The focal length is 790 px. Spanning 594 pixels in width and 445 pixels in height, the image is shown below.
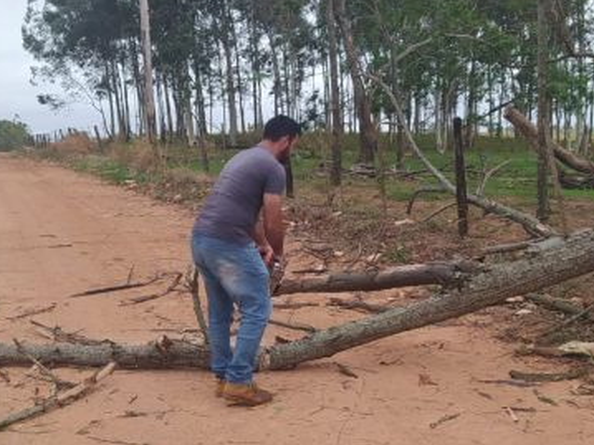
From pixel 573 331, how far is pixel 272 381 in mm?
2266

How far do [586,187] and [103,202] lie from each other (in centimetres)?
947

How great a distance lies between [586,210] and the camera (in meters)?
12.8

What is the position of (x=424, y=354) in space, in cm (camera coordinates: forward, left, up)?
(564, -92, -95)

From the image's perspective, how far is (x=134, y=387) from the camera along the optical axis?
4958 mm

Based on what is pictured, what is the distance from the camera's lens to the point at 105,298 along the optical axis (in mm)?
7350

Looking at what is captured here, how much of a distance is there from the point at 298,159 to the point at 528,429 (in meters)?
22.4

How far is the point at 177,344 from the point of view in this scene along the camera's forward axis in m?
5.35

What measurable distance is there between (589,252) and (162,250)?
19.6ft

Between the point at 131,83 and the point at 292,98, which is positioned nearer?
the point at 292,98

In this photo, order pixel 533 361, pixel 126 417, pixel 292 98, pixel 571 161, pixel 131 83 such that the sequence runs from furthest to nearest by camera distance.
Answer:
pixel 131 83
pixel 292 98
pixel 571 161
pixel 533 361
pixel 126 417

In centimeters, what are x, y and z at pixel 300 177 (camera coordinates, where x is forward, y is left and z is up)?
(2009, -8, 112)

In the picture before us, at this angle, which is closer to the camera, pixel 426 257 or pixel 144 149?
pixel 426 257

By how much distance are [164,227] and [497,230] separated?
5.05 metres

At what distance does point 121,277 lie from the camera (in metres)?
8.33

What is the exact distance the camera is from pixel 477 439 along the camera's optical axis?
13.5ft

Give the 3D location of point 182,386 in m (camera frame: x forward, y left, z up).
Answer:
(5.05, 0.74, -1.06)

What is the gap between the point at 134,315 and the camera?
677 centimetres

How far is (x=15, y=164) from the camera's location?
113 ft

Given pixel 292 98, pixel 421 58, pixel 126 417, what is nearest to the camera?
pixel 126 417

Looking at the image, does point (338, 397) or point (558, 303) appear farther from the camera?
point (558, 303)

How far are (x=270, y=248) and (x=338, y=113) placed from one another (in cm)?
1115

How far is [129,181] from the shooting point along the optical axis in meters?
20.7
